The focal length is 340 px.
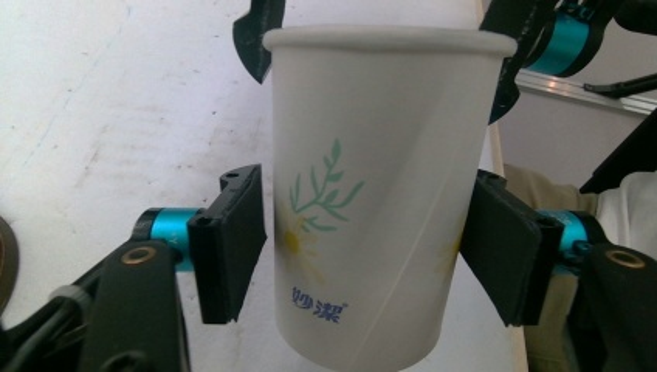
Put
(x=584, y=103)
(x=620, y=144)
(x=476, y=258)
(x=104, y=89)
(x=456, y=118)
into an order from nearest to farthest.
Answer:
(x=456, y=118) → (x=476, y=258) → (x=104, y=89) → (x=620, y=144) → (x=584, y=103)

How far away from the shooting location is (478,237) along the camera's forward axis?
3.25 inches

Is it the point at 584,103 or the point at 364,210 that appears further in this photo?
the point at 584,103

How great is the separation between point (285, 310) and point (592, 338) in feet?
0.210

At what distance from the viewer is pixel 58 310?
0.187 ft

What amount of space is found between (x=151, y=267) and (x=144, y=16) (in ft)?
0.987

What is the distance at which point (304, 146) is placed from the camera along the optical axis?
0.066 m

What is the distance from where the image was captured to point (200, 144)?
8.75 inches

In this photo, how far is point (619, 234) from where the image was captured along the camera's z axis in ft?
0.875

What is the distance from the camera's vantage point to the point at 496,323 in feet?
0.589

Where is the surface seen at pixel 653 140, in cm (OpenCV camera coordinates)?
(34.3, -4.7, 35.1)

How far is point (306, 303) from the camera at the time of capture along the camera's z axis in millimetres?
78

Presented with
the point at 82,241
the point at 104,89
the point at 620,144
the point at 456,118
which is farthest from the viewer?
the point at 620,144

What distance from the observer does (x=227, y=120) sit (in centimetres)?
23.4

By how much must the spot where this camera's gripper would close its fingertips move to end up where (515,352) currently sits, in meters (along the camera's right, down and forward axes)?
(0.087, 0.081, 0.061)

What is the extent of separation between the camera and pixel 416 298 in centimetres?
7.5

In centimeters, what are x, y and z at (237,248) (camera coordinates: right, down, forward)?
(-2.1, 1.5, 7.8)

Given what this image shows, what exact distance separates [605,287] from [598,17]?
0.075m

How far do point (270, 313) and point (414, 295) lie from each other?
11.8 centimetres

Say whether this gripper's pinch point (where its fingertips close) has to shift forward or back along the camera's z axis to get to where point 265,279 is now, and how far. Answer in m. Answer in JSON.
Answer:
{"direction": "forward", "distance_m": 0.069}

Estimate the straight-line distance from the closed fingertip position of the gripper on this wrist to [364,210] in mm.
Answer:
48

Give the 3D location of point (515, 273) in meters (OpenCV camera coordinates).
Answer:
(0.039, 0.018, 0.069)

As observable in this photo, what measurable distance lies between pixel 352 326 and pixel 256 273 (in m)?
0.118

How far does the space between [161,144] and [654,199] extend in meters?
0.375

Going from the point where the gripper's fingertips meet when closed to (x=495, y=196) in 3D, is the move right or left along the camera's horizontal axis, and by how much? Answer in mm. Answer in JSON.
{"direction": "right", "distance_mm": 28}

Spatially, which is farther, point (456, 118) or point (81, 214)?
point (81, 214)

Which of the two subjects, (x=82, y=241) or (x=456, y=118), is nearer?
(x=456, y=118)
